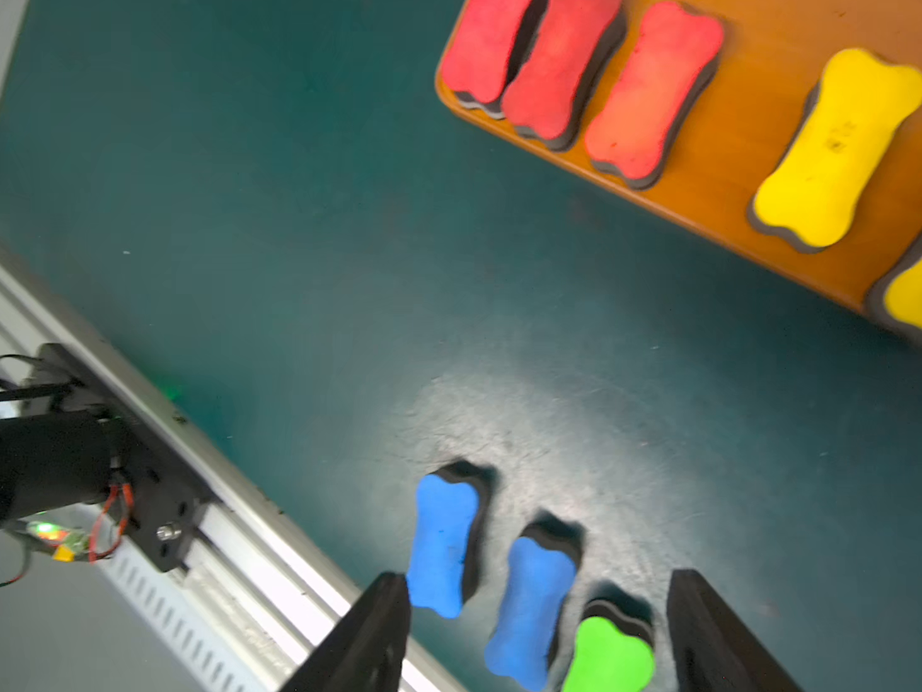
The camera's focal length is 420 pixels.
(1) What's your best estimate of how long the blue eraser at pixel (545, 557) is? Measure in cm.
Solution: ~7.4 centimetres
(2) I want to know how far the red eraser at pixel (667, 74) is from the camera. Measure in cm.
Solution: ~19.0 centimetres
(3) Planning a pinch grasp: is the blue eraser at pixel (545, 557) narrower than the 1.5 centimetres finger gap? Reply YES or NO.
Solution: NO
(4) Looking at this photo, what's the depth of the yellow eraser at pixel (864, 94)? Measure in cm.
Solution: ~17.2 centimetres
